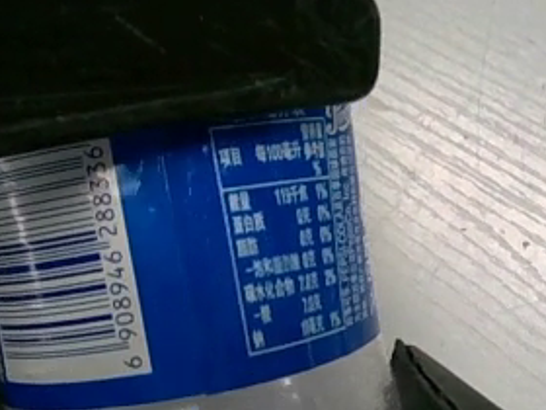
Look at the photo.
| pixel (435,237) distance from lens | 22 centimeters |
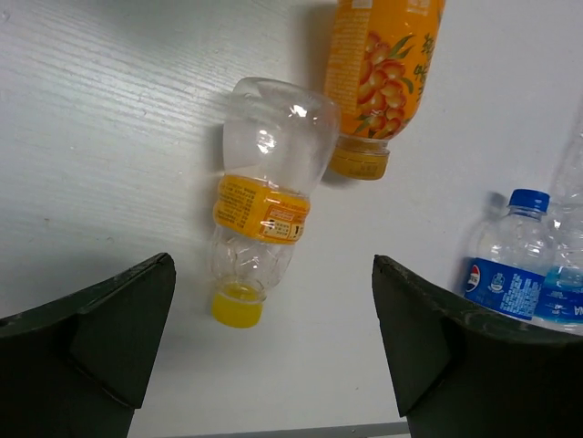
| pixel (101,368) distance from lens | 9 centimeters |
